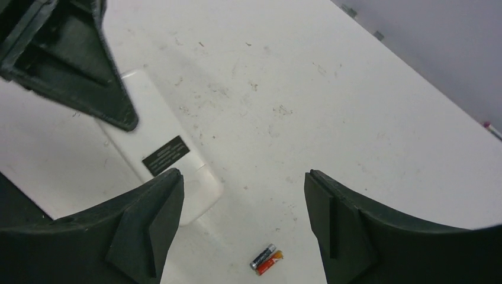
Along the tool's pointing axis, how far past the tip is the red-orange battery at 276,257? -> about 2.4 centimetres
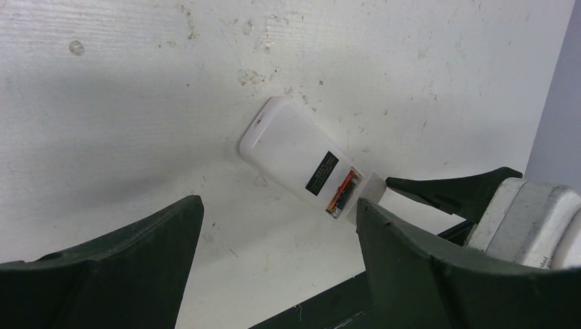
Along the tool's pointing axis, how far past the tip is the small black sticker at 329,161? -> about 8.3 centimetres
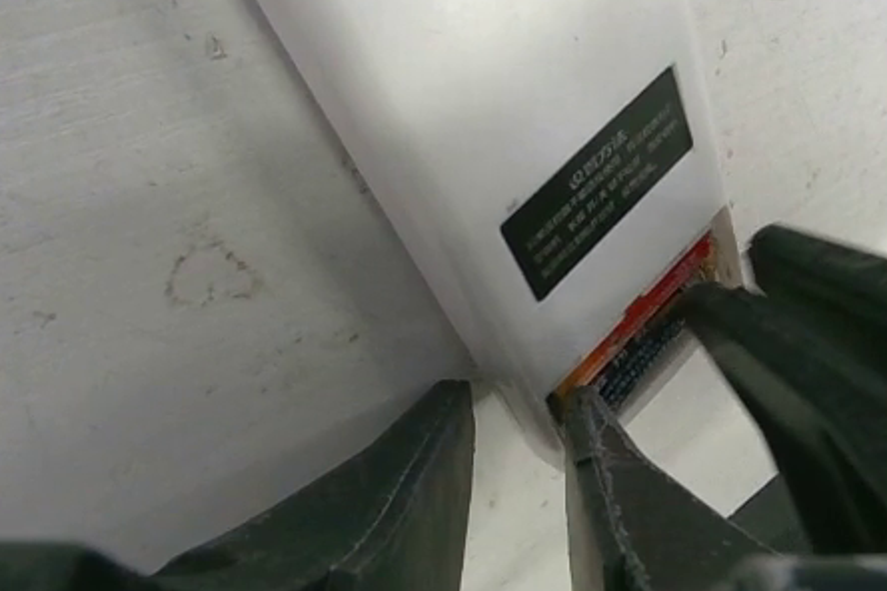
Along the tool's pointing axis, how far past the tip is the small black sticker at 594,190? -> about 1.2 centimetres
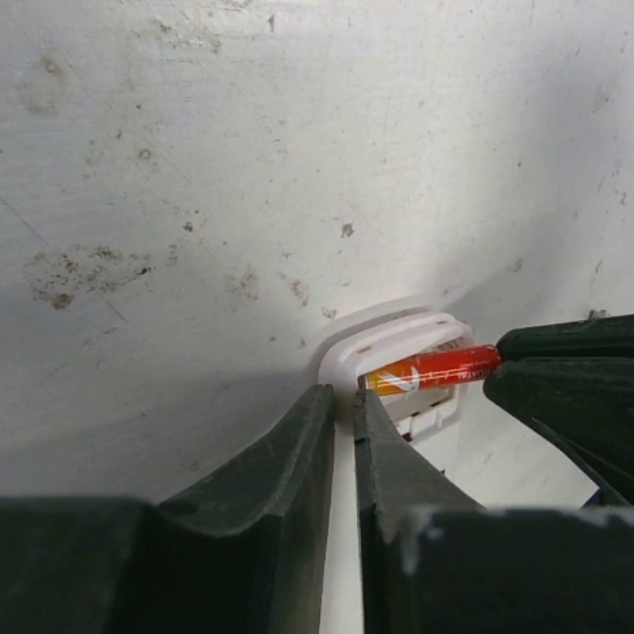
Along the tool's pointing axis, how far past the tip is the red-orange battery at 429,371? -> about 1.3 centimetres
